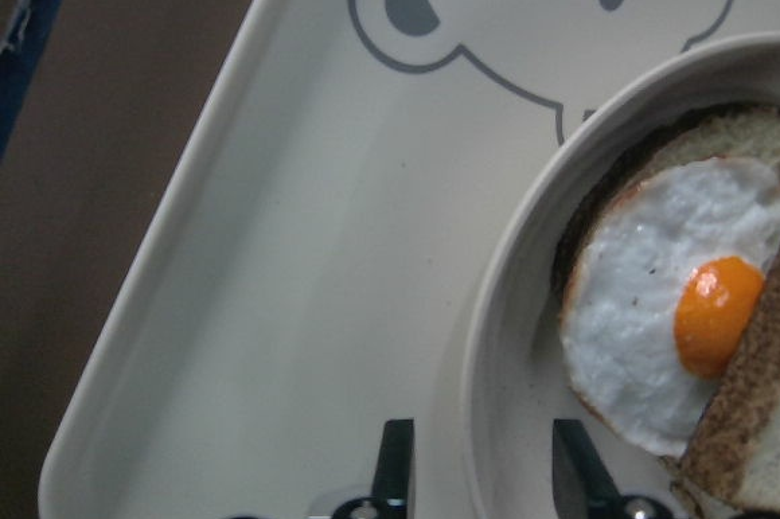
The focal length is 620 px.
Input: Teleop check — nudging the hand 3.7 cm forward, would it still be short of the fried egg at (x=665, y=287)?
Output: no
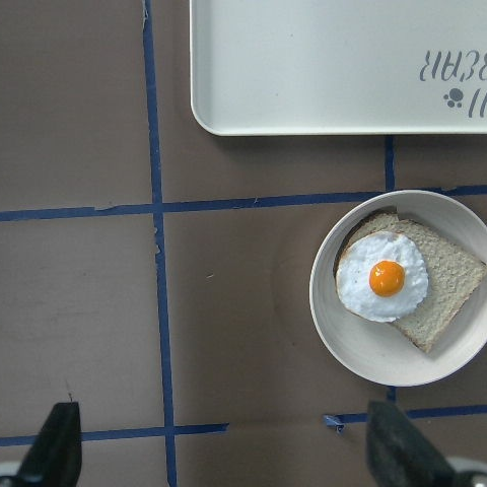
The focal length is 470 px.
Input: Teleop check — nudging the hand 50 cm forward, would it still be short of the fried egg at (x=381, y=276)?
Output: no
